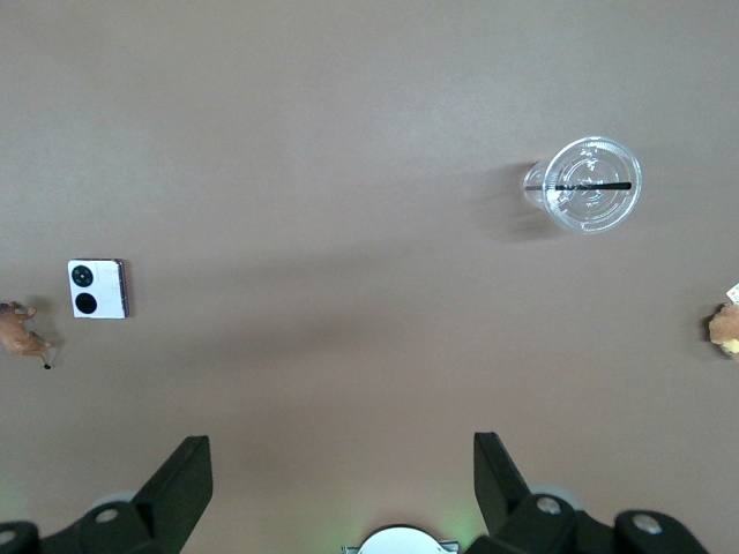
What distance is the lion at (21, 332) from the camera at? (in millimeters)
~627 millimeters.
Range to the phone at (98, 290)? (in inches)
~24.7 inches.
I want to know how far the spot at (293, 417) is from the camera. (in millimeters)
~672 millimeters.
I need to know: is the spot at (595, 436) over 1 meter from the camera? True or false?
False.
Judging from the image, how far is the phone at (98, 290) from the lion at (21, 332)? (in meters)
~0.126 meters.
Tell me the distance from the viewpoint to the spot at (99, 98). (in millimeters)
~585 millimeters.
